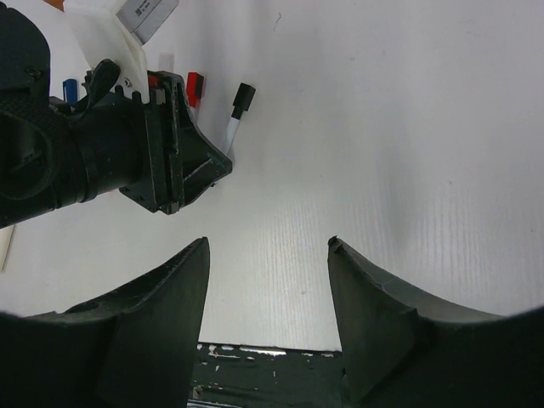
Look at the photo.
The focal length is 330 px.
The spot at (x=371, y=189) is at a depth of 27.9 cm.
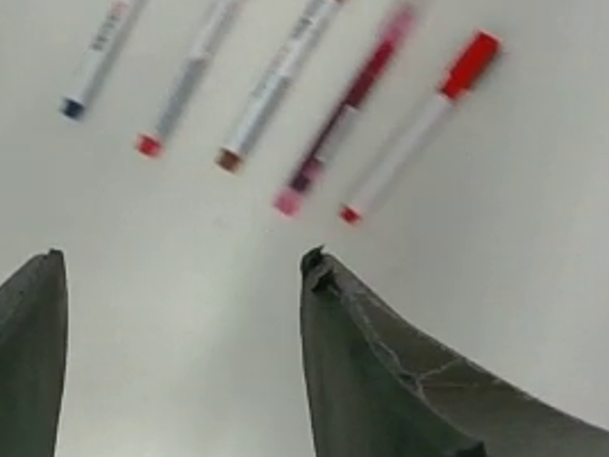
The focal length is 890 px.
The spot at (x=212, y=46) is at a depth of 43.9 cm.
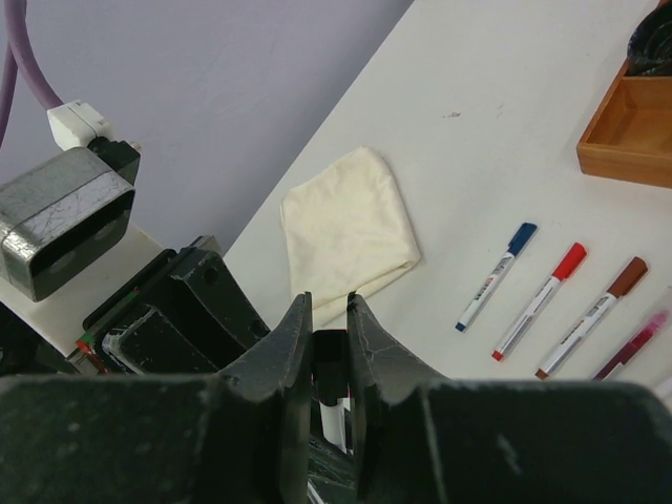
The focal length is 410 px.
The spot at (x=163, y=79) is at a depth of 63.9 cm.
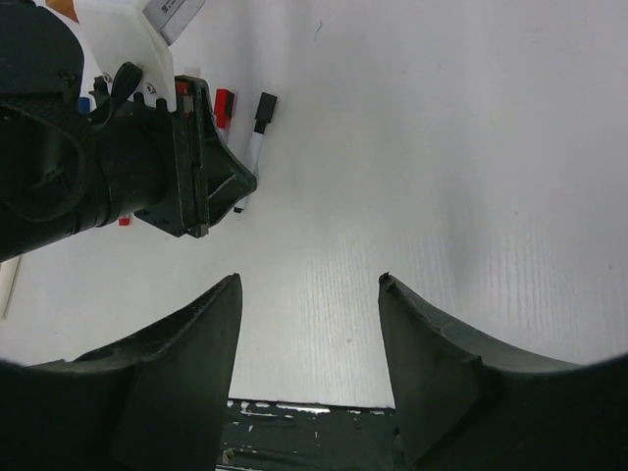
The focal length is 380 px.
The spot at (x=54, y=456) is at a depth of 4.7 cm.
